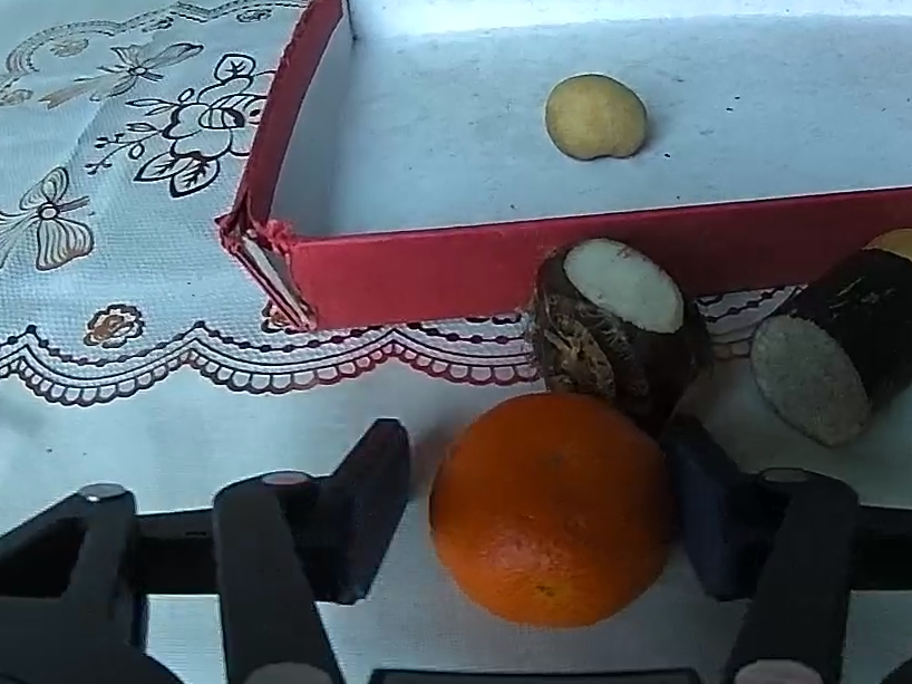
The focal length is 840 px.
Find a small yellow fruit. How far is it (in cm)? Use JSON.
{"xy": [593, 116], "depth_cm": 25.1}
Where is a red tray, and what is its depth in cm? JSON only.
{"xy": [766, 250], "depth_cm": 19.9}
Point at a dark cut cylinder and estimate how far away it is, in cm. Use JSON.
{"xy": [850, 345], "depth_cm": 15.8}
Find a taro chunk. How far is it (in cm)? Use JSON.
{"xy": [618, 319], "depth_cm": 15.8}
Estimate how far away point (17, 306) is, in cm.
21.1
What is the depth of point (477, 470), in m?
0.13
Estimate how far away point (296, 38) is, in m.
0.27
